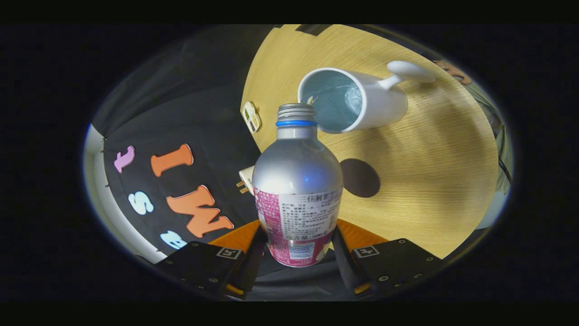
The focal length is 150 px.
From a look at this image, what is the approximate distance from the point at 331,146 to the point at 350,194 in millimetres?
113

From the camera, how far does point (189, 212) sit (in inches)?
22.70

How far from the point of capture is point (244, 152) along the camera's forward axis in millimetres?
696

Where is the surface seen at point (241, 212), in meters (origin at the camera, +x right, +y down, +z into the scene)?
(-0.262, 0.256, 0.698)

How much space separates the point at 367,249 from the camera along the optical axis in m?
0.070

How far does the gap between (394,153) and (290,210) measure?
0.160 m

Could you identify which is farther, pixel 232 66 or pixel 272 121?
pixel 232 66

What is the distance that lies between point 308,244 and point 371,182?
167mm

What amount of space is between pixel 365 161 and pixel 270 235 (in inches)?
7.06

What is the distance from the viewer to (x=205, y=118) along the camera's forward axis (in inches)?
23.49

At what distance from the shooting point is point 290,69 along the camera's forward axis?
0.739 feet

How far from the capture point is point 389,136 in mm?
155

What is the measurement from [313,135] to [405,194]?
173 mm

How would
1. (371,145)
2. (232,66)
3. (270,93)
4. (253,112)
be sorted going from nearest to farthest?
(371,145)
(270,93)
(253,112)
(232,66)

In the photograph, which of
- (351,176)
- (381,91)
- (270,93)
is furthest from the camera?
(270,93)

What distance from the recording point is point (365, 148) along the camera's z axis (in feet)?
0.645

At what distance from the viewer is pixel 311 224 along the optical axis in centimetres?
9.1

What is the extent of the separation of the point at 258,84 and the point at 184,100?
0.515m

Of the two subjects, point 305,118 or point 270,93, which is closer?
point 305,118

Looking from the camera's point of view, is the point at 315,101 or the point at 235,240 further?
the point at 315,101

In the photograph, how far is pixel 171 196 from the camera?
534mm

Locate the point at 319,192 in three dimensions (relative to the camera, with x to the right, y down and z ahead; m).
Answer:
(0.015, 0.016, 0.084)

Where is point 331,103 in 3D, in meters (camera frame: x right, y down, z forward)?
(0.042, -0.082, 0.142)
